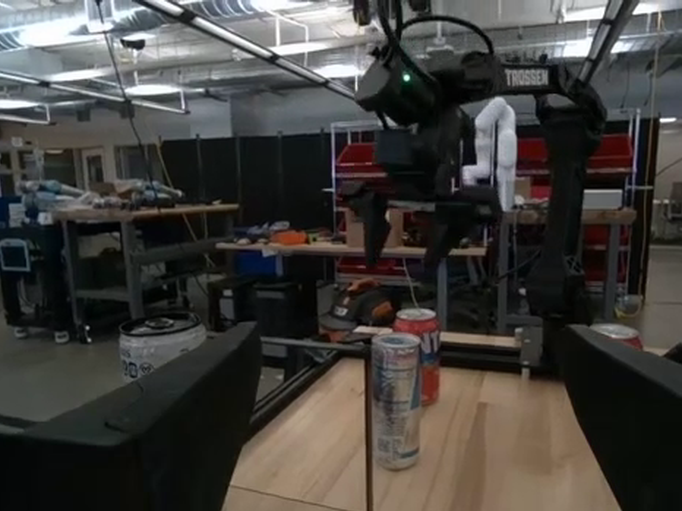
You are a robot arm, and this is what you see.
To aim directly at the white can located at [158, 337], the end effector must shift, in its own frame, down.
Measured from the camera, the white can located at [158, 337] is 0.312m away.
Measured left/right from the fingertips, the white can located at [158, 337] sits 0.157m left.
